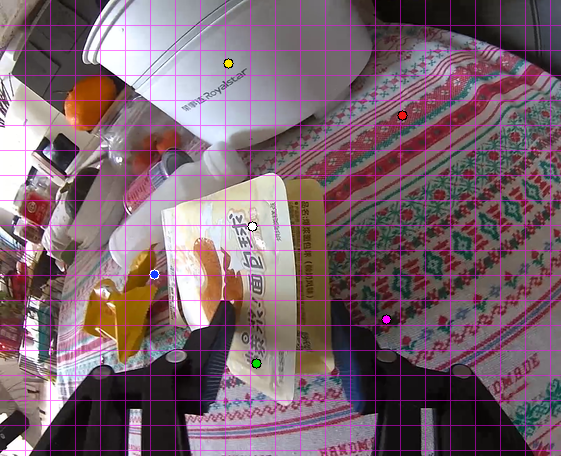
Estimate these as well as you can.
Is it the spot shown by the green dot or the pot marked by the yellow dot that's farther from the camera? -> the pot marked by the yellow dot
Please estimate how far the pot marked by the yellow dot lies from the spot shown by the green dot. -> 17 cm
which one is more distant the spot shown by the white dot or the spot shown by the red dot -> the spot shown by the red dot
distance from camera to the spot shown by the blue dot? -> 25 cm
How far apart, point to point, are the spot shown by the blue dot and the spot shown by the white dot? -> 20 cm
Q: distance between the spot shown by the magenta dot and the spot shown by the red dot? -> 14 cm
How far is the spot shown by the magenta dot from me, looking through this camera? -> 11 cm
